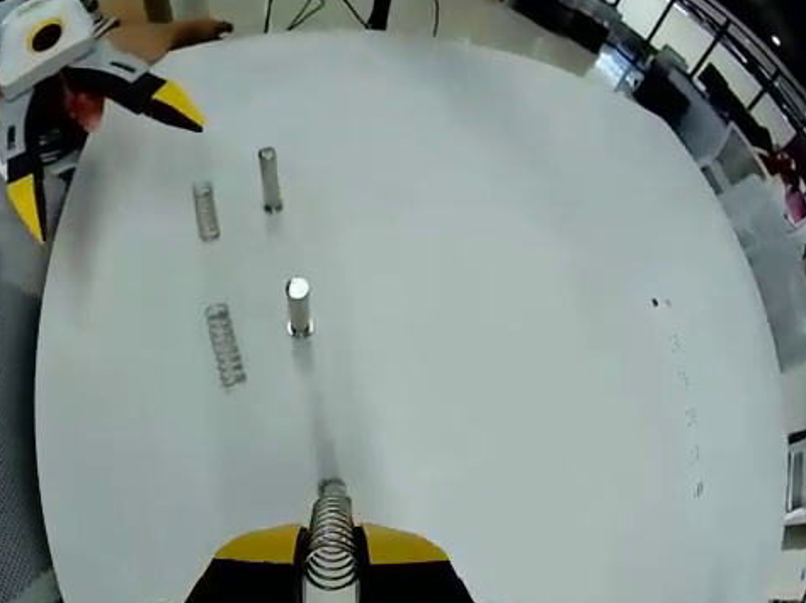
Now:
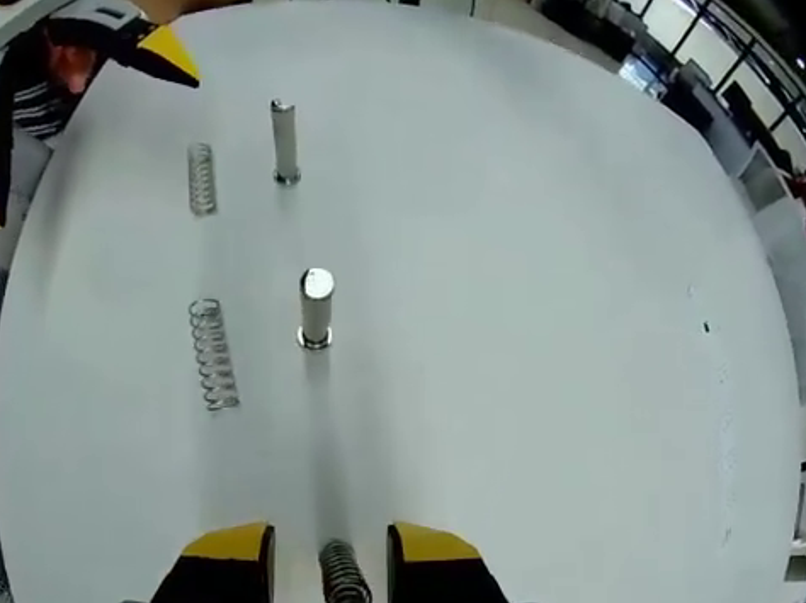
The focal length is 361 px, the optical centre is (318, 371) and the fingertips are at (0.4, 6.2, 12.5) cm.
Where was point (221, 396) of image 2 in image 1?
[233, 375]
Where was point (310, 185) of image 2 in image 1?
[294, 208]
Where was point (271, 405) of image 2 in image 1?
[270, 380]
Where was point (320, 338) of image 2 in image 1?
[303, 328]
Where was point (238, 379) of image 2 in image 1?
[245, 362]
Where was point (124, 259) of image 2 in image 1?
[148, 276]
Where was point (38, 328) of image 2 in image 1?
[76, 336]
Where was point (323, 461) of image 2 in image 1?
[314, 433]
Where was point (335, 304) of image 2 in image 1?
[314, 303]
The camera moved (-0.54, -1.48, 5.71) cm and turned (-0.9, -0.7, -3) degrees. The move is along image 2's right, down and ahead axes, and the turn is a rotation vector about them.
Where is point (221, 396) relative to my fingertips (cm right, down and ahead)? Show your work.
Same point in image 1: (233, 375)
Lens distortion: small
Corrected for the turn = (233, 375) rotated by (0.9, 0.7, 3) degrees = (238, 365)
Shift in y = 365 - 396 = -31 px
Pixels from centre = 365 - 371 = -6 px
Depth = (focal length * move down - pixels from centre * move ahead) / shift = (361 * (-1.48) - (-6) * 5.71) / (-31) = (-534.28 - (-34.26)) / (-31) = -500.02 / (-31) = 16.1 cm
Right of the camera = (x - centre x) * depth / focal length = (221 - 318) * 16.1 / 361 = -4.3 cm
Down from the camera = (y - centre y) * depth / focal length = (396 - 371) * 16.1 / 361 = 1.1 cm
Offset = (right, down, depth) - fingertips = (-4.3, 1.1, 16.1) - (0.4, 6.2, 12.5) = (-4.7, -5.1, 3.6) cm
Would the fingertips close on that exact spot? no
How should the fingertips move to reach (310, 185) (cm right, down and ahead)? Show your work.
Same point in image 1: (294, 208)
Lens distortion: too large to triangulate
Depth by eye ≈ 19.3 cm
Right of the camera ≈ -0.5 cm
Down from the camera ≈ -10.9 cm
Offset = (right, down, depth) - fingertips = (-0.5, -10.9, 19.3) - (0.4, 6.2, 12.5) = (-0.9, -17.1, 6.8) cm
Would the fingertips close on that exact spot? no
